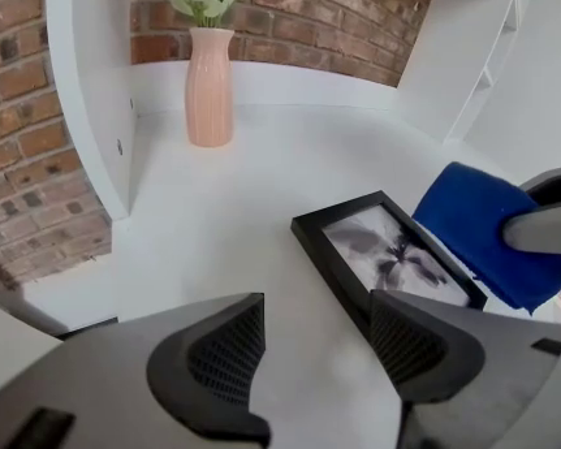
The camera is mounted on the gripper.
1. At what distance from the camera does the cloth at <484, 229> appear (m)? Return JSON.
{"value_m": 0.096}
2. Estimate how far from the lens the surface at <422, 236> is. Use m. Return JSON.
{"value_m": 0.155}
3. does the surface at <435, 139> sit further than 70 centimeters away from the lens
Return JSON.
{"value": false}
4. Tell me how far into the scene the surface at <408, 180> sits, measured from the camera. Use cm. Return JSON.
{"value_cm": 23.7}
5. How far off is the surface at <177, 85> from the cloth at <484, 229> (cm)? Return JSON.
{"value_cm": 41.9}
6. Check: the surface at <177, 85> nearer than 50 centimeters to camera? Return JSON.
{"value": true}
